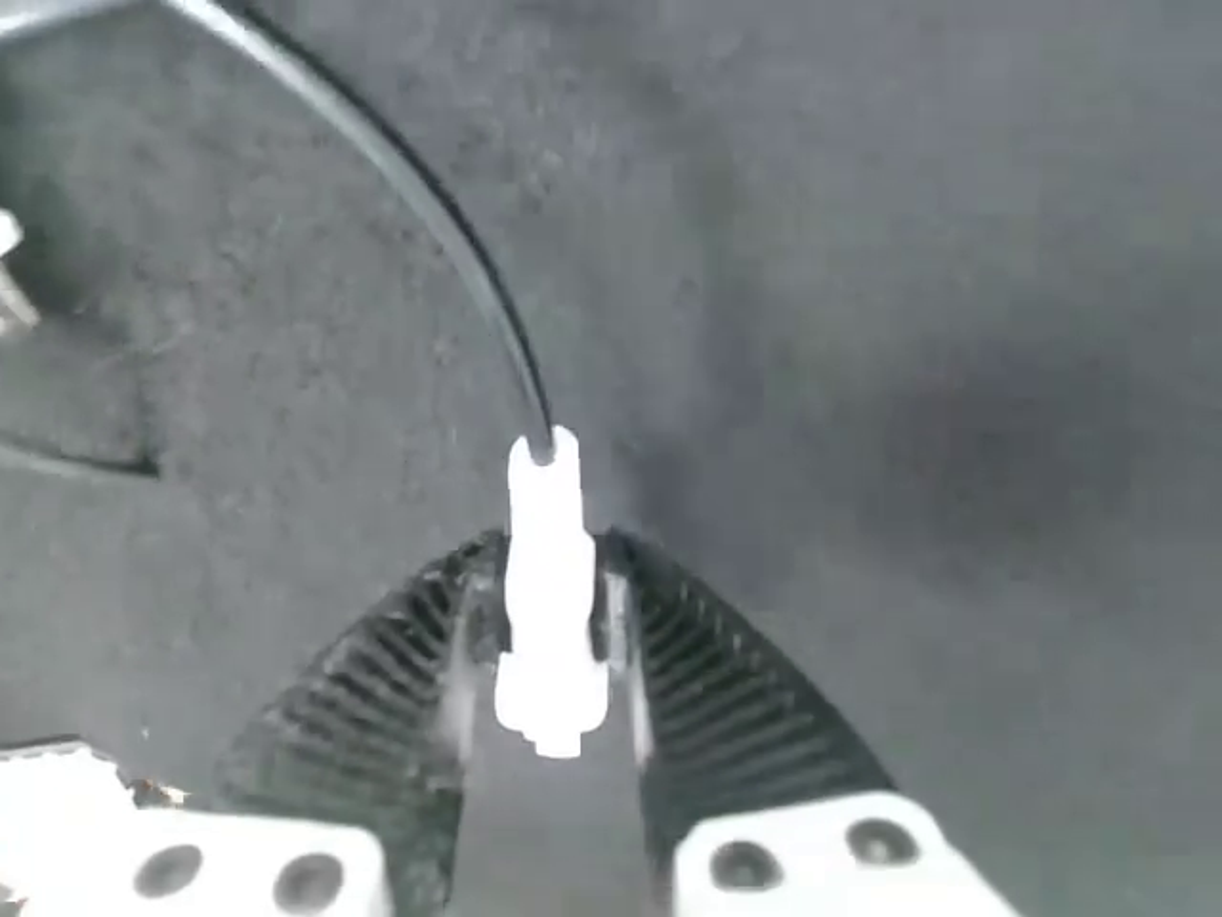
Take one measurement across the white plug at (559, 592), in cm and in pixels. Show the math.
True size ≈ 1.2 cm
Endpoints: (505, 592), (592, 592)
Apparent size = 592 - 505 = 87 px
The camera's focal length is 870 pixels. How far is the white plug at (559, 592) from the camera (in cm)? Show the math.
Depth = focal length · true size / apparent size = 870 · 1.2 / 87 = 12.0 cm
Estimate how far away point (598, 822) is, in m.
0.203
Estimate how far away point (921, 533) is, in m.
0.130
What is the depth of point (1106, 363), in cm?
10.7
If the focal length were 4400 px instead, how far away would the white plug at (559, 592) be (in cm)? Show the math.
Depth = focal length · true size / apparent size = 4400 · 1.2 / 87 = 60.7 cm
